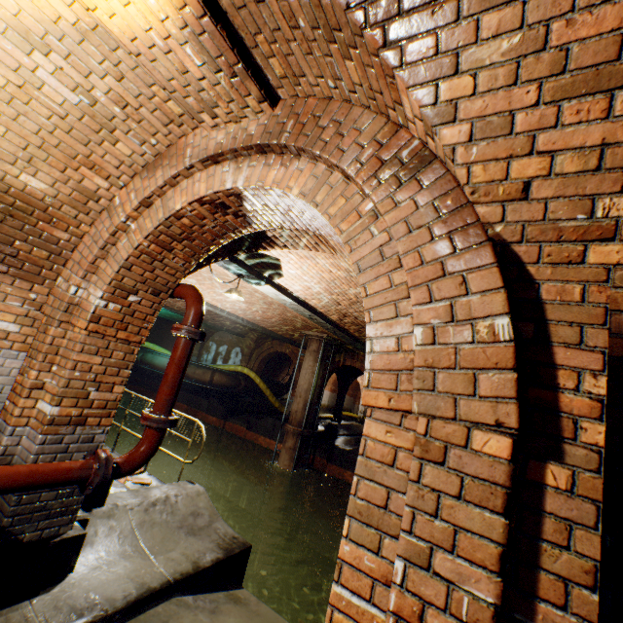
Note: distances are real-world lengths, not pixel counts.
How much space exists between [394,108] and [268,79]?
1201 millimetres

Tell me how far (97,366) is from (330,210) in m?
3.10

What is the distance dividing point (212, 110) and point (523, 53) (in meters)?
2.33

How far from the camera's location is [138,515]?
4.38 m

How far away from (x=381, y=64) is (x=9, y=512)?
4.66 m

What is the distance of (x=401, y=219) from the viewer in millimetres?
1682

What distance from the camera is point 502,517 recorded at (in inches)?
44.1

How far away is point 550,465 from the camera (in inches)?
46.4

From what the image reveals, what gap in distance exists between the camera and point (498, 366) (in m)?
1.24

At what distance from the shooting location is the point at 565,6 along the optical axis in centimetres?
115

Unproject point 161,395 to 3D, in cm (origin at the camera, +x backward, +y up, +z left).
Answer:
(-345, -93, 167)

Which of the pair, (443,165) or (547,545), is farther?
(443,165)

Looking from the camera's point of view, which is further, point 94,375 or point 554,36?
point 94,375

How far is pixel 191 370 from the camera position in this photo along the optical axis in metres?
17.9

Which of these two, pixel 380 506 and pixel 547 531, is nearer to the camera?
pixel 547 531

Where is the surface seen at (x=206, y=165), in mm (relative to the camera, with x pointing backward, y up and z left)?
(-2998, 1401, 1007)

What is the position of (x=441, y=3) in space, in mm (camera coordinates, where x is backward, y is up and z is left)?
(-1303, 1288, -543)

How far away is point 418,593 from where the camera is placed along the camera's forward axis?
117cm

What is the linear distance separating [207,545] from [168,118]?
214 inches

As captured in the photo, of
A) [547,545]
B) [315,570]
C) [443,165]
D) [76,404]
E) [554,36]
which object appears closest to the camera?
[547,545]

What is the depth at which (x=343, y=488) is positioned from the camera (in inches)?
498

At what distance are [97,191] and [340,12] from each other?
121 inches

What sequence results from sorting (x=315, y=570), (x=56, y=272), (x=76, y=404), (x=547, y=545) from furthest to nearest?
1. (x=315, y=570)
2. (x=56, y=272)
3. (x=76, y=404)
4. (x=547, y=545)
